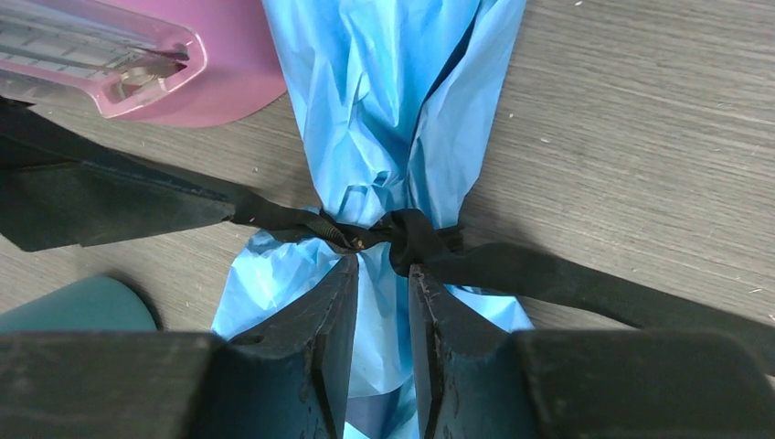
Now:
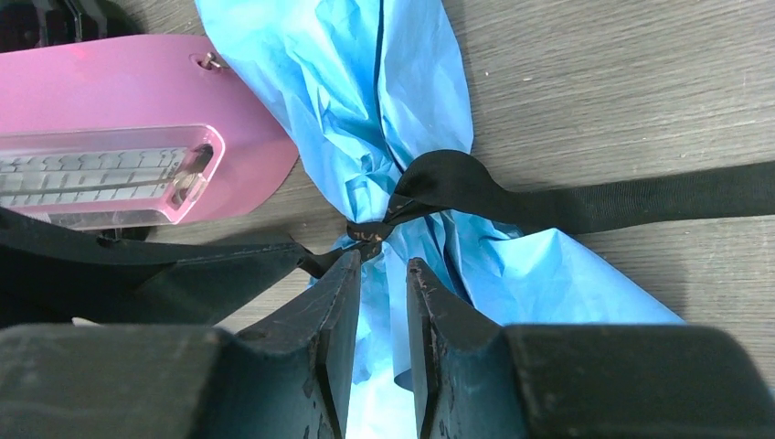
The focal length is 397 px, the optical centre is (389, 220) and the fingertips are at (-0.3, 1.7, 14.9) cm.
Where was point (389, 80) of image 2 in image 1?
[443, 107]
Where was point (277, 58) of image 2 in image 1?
[322, 8]
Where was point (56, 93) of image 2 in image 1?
out of view
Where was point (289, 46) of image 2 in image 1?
[345, 5]
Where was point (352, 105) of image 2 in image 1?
[386, 105]
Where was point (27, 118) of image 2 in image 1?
out of view
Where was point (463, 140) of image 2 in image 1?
[468, 177]
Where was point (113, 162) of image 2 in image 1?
[52, 29]
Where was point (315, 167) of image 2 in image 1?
[316, 149]
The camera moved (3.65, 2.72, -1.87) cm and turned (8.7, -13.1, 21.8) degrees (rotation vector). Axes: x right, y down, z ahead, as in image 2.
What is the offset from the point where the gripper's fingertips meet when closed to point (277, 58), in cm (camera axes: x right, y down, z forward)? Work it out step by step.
Same point in image 1: (322, 8)
Lens distortion: small
With the camera's turn undone = (322, 8) rotated by (-8.7, 13.1, -21.8) degrees = (356, 104)
Disparity in x = 356 - 277 = 79 px
Pixels from centre = 356 - 389 = -33 px
Depth = (focal length * move right - pixels from centre * move ahead) / disparity = (397 * 3.65 - (-33) * (-1.87)) / 79 = (1449.05 - 61.71) / 79 = 1387.34 / 79 = 17.6 cm
Right of the camera = (x - centre x) * depth / focal length = (277 - 389) * 17.6 / 397 = -5.0 cm
Down from the camera = (y - centre y) * depth / focal length = (58 - 220) * 17.6 / 397 = -7.2 cm
Offset = (right, down, depth) - fingertips = (-5.0, -7.2, 17.6) - (-0.3, 1.7, 14.9) = (-4.7, -8.9, 2.7) cm
Is that point where the fingertips would close? no
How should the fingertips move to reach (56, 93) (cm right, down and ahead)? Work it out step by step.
Same point in image 1: out of view, so can't triangulate
Estimated depth: about 17.7 cm
Right of the camera: about -15.1 cm
Down from the camera: about -5.7 cm
Offset = (right, down, depth) - fingertips = (-15.1, -5.7, 17.7) - (-0.3, 1.7, 14.9) = (-14.8, -7.4, 2.8) cm
Is that point where the fingertips would close? no
